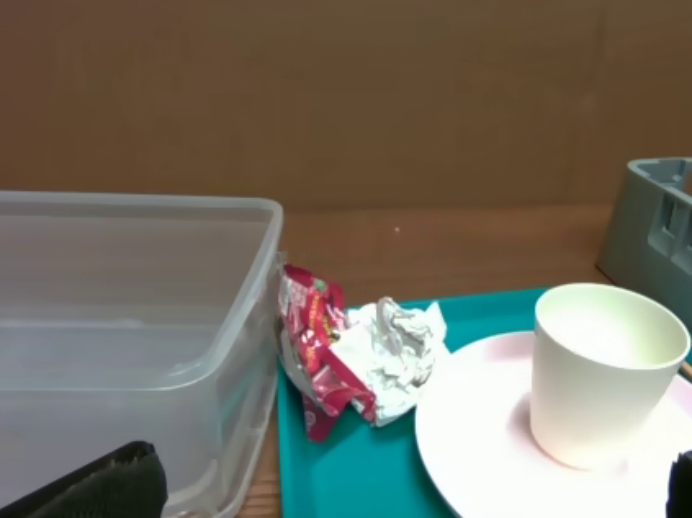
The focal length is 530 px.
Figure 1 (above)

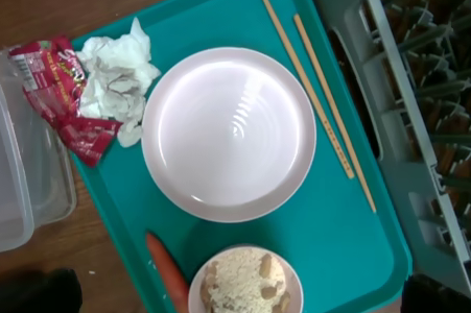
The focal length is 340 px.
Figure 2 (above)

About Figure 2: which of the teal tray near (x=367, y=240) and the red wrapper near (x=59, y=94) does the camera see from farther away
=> The teal tray.
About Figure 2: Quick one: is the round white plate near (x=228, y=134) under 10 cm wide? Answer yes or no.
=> No.
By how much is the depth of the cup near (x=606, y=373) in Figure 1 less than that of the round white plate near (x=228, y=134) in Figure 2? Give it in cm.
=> 13.3 cm.
